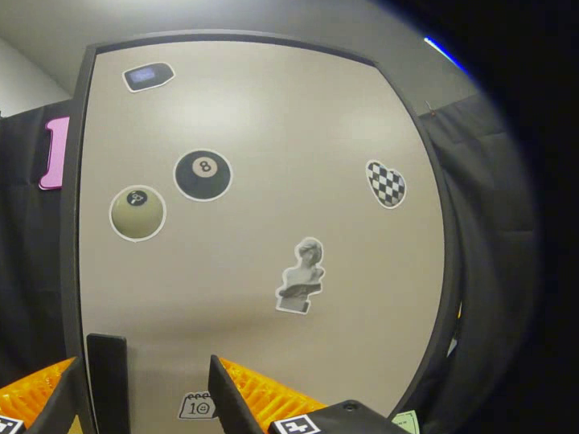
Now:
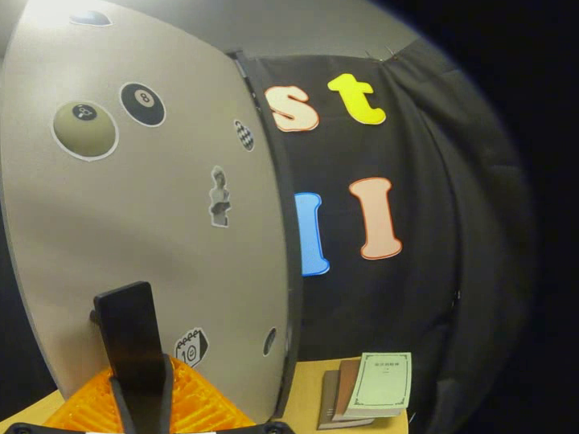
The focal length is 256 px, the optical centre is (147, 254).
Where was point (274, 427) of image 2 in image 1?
on the gripper
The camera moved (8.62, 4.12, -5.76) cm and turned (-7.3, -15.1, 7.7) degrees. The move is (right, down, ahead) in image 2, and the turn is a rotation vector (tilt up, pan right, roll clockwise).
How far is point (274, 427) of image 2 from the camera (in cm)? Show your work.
In image 1: it moves with the camera, so can't triangulate
Estimated depth ≈ 6.4 cm
